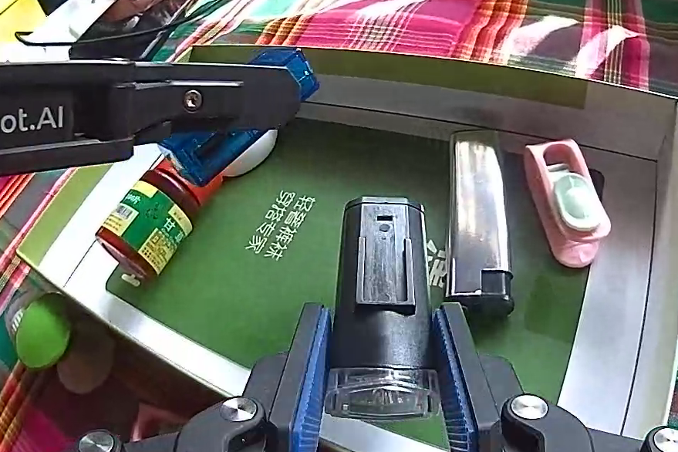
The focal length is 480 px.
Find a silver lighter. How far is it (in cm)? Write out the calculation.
Position in the image: (480, 214)
Edge pixels: (450, 226), (507, 226)
Size in the image = 507 - 450 = 57 px
True size ≈ 2.0 cm
Depth = focal length * true size / size in the image = 480 * 2.0 / 57 = 16.8 cm
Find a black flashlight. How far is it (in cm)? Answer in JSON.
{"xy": [383, 275], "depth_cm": 12.0}
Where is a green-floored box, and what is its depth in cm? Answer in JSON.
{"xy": [672, 175], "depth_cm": 14.3}
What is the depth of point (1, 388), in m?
0.164
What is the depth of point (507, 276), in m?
0.148
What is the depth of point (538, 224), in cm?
16.9
